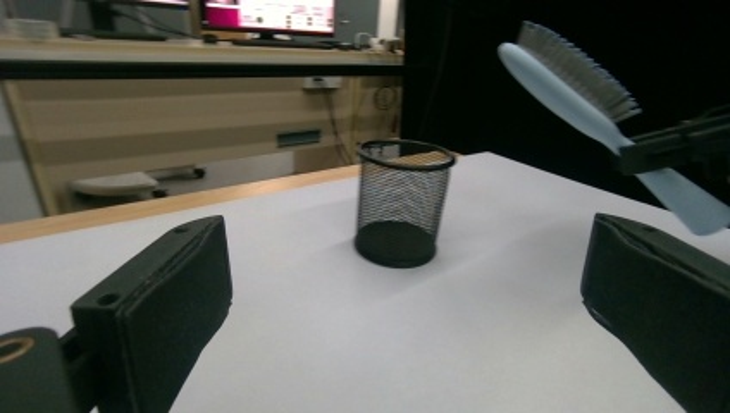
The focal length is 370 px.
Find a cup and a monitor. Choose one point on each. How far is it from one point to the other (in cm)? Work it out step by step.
Cup: at (403, 166), depth ≈ 29.7 cm
Monitor: at (231, 19), depth ≈ 158.3 cm
Difference across the image ≈ 97.3 cm
Depth difference = 158.3 - 29.7 = 128.6 cm
Distance = sqrt(difference across the image^2 + depth difference^2) = sqrt(97.3^2 + 128.6^2) = 161.3 cm
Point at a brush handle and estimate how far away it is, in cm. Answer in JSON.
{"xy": [701, 210], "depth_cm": 29.6}
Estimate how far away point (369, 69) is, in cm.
134.0
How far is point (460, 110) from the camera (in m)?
1.576
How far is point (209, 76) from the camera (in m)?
1.038
